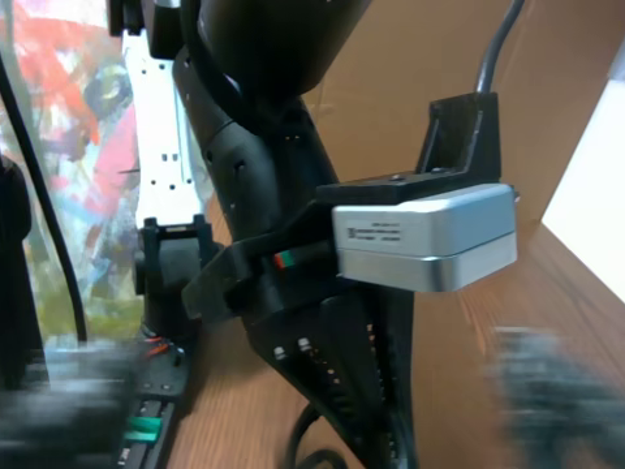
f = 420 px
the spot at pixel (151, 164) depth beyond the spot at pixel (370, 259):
10.9 inches.
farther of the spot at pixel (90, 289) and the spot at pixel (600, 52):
The spot at pixel (90, 289).
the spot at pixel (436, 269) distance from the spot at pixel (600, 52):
40.5 inches.
